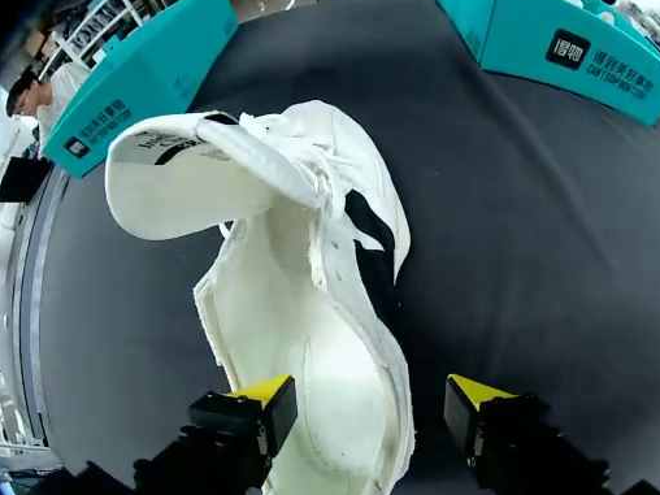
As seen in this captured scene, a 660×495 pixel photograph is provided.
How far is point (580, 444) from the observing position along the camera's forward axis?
0.358 feet

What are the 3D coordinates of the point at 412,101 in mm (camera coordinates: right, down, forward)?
(78, -153, 246)

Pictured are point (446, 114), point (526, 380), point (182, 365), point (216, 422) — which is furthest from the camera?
point (446, 114)

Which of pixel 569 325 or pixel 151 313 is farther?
pixel 151 313

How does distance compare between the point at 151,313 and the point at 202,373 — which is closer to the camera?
the point at 202,373

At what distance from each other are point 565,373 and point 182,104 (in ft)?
1.772

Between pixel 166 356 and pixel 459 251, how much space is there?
0.279 m

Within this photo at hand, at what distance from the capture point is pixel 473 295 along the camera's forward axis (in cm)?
17.7

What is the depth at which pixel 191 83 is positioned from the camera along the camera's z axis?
12.86 inches

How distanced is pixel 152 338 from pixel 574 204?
1.429 feet

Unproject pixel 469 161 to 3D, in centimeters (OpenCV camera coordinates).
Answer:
(12.0, -8.0, 21.2)

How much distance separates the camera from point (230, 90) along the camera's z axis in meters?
0.320

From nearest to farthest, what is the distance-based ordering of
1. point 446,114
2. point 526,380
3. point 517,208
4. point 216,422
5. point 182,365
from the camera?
1. point 216,422
2. point 526,380
3. point 517,208
4. point 182,365
5. point 446,114

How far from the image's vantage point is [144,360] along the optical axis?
222 mm

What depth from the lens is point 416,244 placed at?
0.199 meters

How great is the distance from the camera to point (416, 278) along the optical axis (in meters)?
0.191

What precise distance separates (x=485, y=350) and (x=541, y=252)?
95mm

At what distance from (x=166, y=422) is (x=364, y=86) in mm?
408

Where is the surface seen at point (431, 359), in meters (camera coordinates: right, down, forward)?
(0.070, 0.078, 0.170)

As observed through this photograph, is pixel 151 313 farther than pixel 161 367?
Yes

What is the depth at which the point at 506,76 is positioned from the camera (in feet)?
0.793

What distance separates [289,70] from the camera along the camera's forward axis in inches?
12.00

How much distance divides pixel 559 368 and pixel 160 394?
365mm
